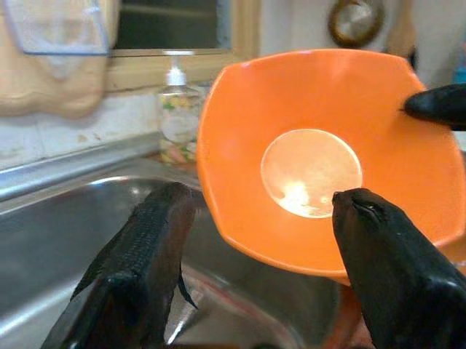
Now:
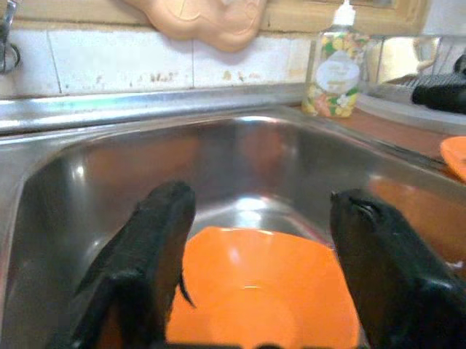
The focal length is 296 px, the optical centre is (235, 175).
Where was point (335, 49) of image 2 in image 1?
[173, 106]
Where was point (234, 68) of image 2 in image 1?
[88, 131]
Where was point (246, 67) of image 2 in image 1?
[100, 127]
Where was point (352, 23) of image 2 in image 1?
[183, 83]
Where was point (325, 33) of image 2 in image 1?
[162, 94]
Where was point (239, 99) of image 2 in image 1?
[96, 161]
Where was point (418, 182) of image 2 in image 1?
hidden
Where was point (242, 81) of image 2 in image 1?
[99, 141]
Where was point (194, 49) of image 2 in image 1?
[37, 121]
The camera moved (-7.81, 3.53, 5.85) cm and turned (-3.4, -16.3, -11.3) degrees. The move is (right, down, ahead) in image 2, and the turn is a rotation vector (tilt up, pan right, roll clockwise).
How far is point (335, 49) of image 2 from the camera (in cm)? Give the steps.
Same point in image 1: (173, 106)
Lens distortion: small
With the camera's turn undone = (173, 106) rotated by (3.4, 16.3, 11.3) degrees = (274, 86)
Parallax in x = 274 - 335 = -61 px
Pixels from centre = 274 - 235 = 39 px
Depth = (focal length × move right - pixels from centre × move ahead) / parallax = (296 × (-7.81) - 39 × 5.85) / (-61) = (-2311.76 - 228.15) / (-61) = -2539.91 / (-61) = 41.6 cm
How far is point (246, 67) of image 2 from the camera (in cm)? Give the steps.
Same point in image 1: (100, 127)
Lens distortion: small
With the camera's turn undone = (100, 127) rotated by (3.4, 16.3, 11.3) degrees = (203, 97)
Parallax in x = 203 - 246 = -43 px
Pixels from centre = 203 - 235 = -32 px
Depth = (focal length × move right - pixels from centre × move ahead) / parallax = (296 × (-7.81) - (-32) × 5.85) / (-43) = (-2311.76 - (-187.2)) / (-43) = -2124.56 / (-43) = 49.4 cm
